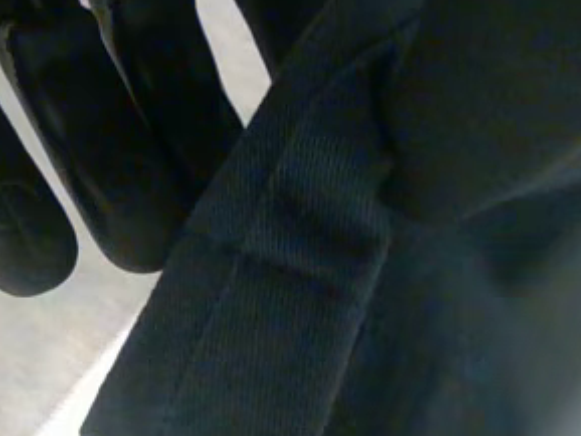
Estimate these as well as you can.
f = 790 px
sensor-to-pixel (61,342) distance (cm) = 63.7
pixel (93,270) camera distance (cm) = 65.5
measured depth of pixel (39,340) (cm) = 62.9
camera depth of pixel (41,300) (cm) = 63.1
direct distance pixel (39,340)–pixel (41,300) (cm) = 3.3
